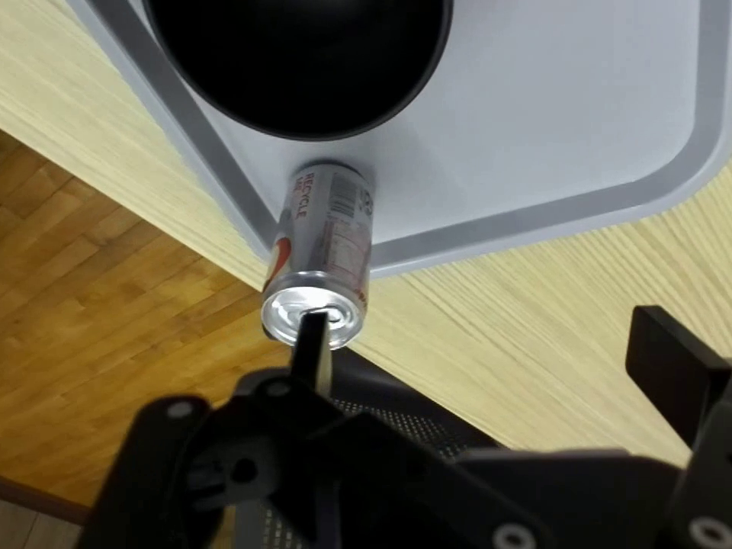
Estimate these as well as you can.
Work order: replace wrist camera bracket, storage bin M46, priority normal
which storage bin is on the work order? Bin M46
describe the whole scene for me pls A pale tray with a grey rim sits on a light wood-grain tabletop, with a round black bowl-like item and a silver can near its corner. Black gripper parts fill the bottom and reach in at the right edge. A warmer brown wood floor shows past the table edge on the left.
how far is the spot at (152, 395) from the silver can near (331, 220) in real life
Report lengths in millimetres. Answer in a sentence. My estimate is 1906 mm.
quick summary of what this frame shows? A gripper's view of a light wood surface holding a grey tray, with a black round dish and a drink can on it.
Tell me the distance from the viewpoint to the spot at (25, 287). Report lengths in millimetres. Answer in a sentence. That's 1578 mm.
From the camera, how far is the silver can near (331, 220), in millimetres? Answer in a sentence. It's 306 mm away.
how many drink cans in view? There is one can.
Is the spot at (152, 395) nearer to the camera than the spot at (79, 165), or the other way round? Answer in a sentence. The spot at (79, 165) is in front.
